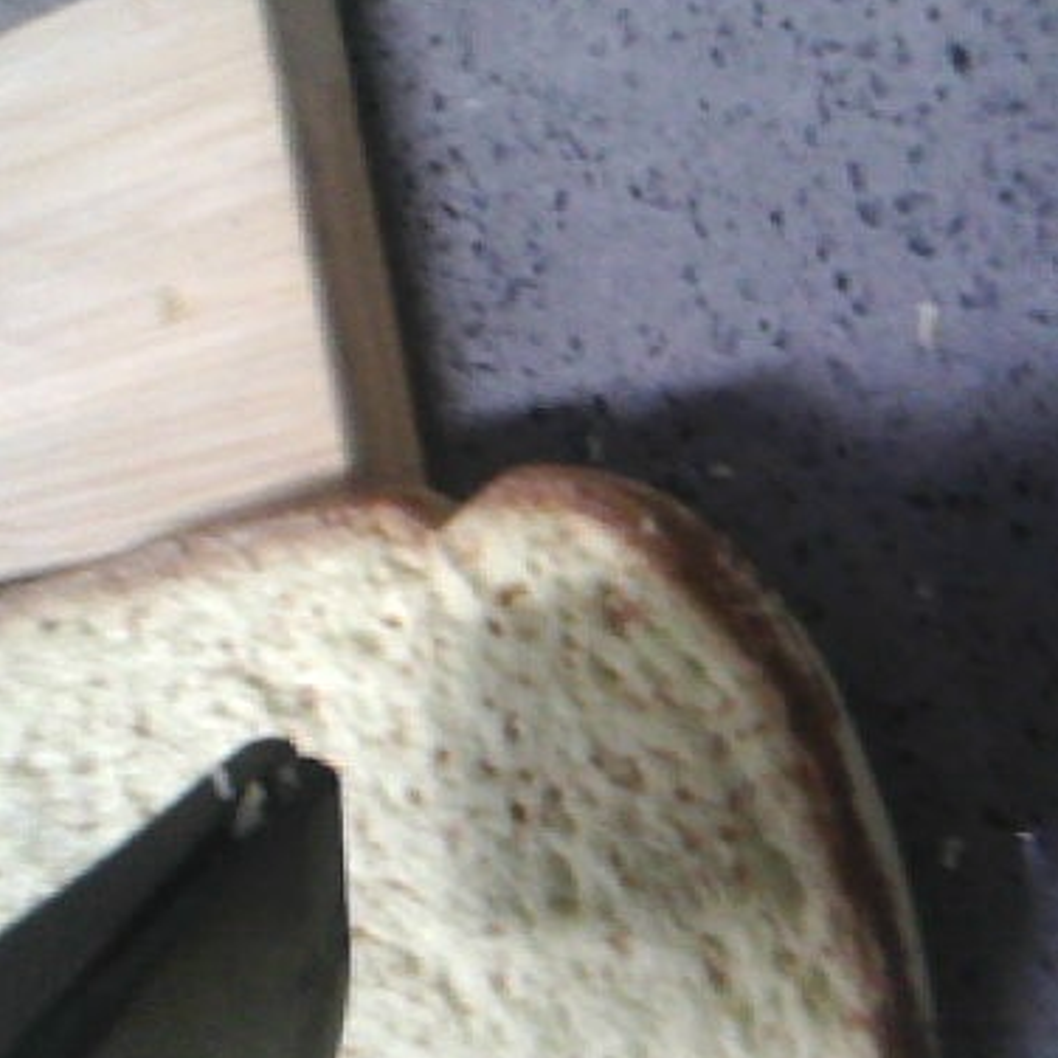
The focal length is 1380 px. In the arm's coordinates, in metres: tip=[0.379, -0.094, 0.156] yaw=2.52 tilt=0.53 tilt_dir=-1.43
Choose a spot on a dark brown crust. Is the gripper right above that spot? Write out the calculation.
Dark brown crust: at (828, 758)
Spot straight below the gripper: (824, 776)
Error right in the picture ≈ 0.000 m
Error up in the picture ≈ 0.001 m
Picture right, in the arm's axes = (cos(yaw), sin(yaw)) = (cos(2.52), sin(2.52)) = (-0.813, 0.582)
Picture up, in the arm's axes = (-sin(yaw), cos(yaw)) = (-0.582, -0.813)
Move = error right × picture right + error up × picture up = 0.000 × (-0.813, 0.582) + 0.001 × (-0.582, -0.813) = (-0.001, -0.001) m
Target = tip + move = (0.379, -0.094) + (-0.001, -0.001) = (0.378, -0.095) m
Distance to move = √((-0.001)² + (-0.001)²) = 0.001 m
Lined up (within 0.02 m)? 0.001 < 0.02, so yes
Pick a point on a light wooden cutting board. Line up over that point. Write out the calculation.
Light wooden cutting board: at (60, 285)
Spot straight below the gripper: (824, 776)
Error right in the picture ≈ -0.109 m
Error up in the picture ≈ 0.057 m
Picture right, in the arm's axes = (cos(yaw), sin(yaw)) = (cos(2.52), sin(2.52)) = (-0.813, 0.582)
Picture up, in the arm's axes = (-sin(yaw), cos(yaw)) = (-0.582, -0.813)
Move = error right × picture right + error up × picture up = -0.109 × (-0.813, 0.582) + 0.057 × (-0.582, -0.813) = (0.055, -0.110) m
Target = tip + move = (0.379, -0.094) + (0.055, -0.110) = (0.434, -0.204) m
Distance to move = √(0.055² + (-0.110)²) = 0.123 m
Lined up already (within 0.02 m)? 0.123 ≥ 0.02, so no
